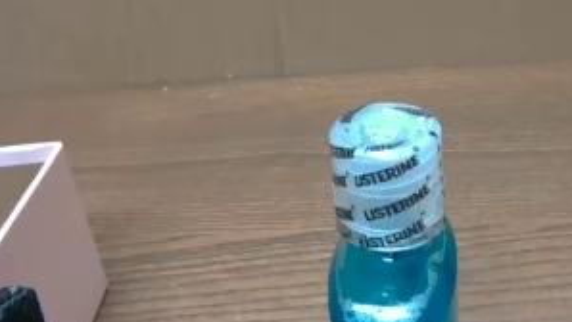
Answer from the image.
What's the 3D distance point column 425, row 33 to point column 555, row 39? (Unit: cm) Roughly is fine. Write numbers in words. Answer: Twelve centimetres.
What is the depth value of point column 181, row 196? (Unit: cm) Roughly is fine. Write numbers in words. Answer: Forty-eight centimetres.
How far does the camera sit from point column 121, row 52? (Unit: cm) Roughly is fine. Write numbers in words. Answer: Sixty-four centimetres.
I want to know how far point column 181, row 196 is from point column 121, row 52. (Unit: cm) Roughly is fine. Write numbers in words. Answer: Twenty-three centimetres.
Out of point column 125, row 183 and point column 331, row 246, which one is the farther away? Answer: Point column 125, row 183.
